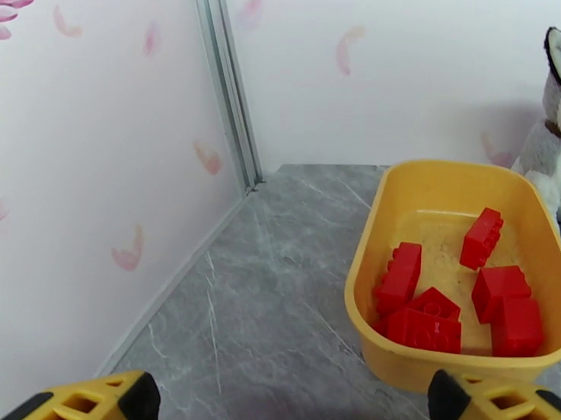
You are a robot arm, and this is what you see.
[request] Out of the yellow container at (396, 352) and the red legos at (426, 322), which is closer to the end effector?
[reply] The yellow container — that one's closer.
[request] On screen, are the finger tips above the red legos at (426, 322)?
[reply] No.
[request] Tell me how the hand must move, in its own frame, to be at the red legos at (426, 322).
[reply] Move 8.0 cm right, 4.9 cm down and 7.9 cm forward.
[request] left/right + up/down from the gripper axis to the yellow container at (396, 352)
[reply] Move 4.8 cm right and 3.6 cm down.
